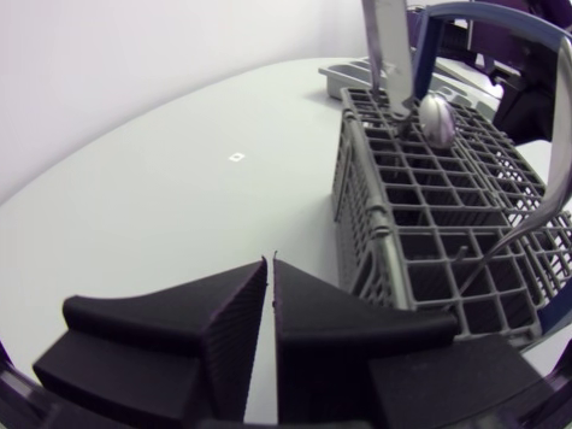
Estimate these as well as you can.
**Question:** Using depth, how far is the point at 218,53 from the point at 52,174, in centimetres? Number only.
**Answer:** 44.6

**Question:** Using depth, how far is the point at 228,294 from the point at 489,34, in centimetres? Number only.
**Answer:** 144.2

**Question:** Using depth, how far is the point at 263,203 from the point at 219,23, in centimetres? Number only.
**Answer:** 48.6

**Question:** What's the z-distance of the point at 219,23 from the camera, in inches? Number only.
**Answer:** 19.6

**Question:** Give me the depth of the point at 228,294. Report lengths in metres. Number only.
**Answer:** 0.066

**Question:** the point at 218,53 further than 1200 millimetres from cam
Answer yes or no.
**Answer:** No

